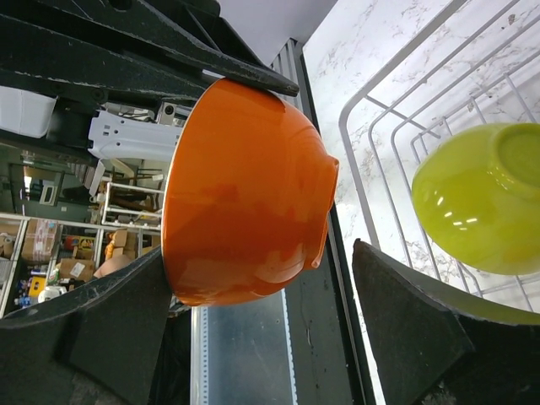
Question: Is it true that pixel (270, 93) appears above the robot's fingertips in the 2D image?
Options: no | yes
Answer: yes

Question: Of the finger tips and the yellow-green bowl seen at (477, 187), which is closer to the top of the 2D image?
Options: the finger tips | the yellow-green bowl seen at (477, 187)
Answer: the yellow-green bowl seen at (477, 187)

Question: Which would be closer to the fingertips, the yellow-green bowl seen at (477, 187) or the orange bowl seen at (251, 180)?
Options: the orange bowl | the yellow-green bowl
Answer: the orange bowl

